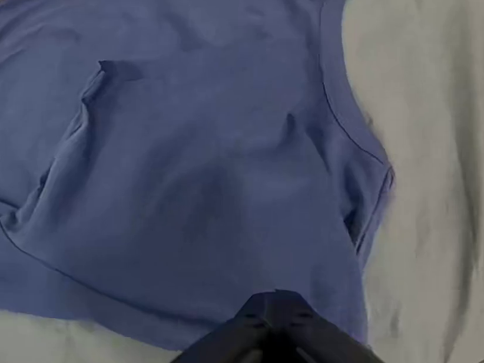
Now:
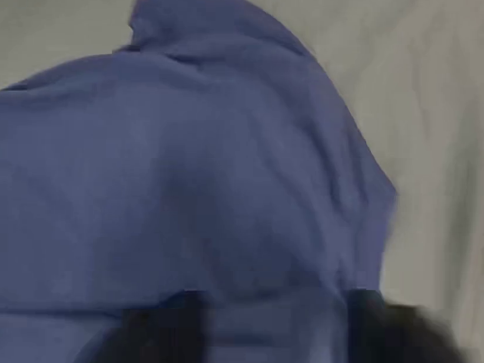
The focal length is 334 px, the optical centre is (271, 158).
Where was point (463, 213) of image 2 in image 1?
[463, 64]
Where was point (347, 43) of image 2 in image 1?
out of view
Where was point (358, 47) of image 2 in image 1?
out of view
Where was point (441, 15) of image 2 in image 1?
out of view
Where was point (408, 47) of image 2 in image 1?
out of view
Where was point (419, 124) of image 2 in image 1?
[412, 2]
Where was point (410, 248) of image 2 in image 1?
[418, 89]
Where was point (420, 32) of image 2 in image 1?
out of view
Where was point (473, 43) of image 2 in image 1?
out of view
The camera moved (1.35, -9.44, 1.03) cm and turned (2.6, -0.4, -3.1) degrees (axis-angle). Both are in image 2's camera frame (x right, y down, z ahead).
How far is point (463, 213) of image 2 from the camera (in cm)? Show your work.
Same point in image 1: (463, 64)
Lens distortion: too large to triangulate
Estimated depth ≈ 21.8 cm
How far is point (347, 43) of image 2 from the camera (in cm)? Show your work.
Same point in image 1: out of view, so can't triangulate
Estimated depth ≈ 32.5 cm
